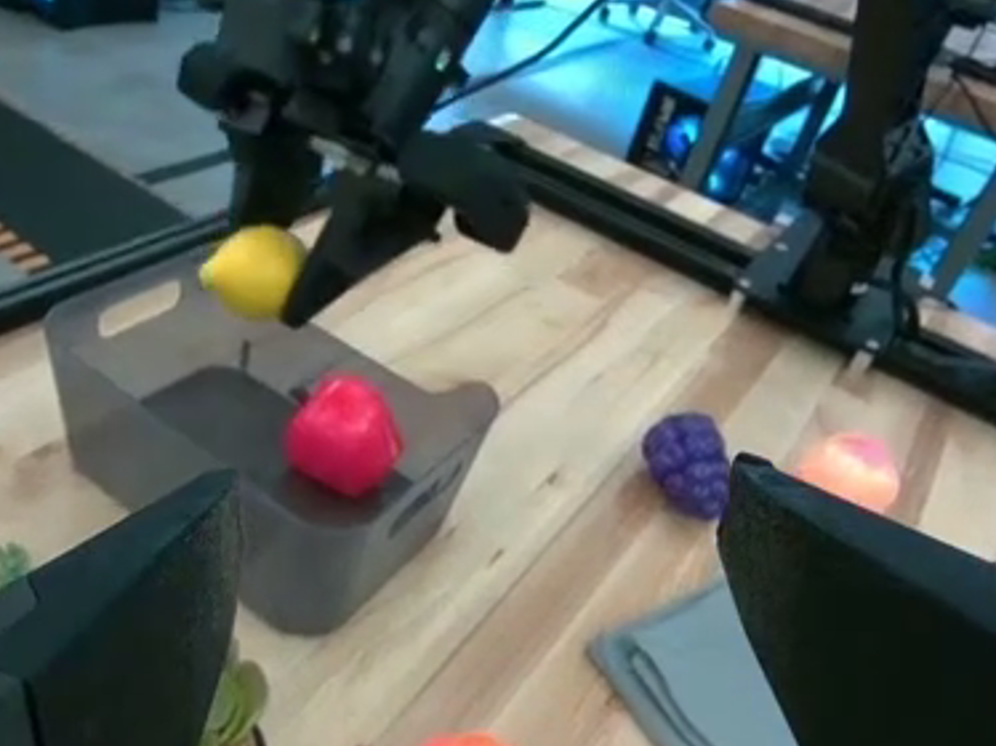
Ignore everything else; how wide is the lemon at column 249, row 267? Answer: Something like 3.8 centimetres.
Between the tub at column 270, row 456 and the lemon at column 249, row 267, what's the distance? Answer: approx 13.5 centimetres
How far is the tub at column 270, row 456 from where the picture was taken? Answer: Depth: 47.8 centimetres.
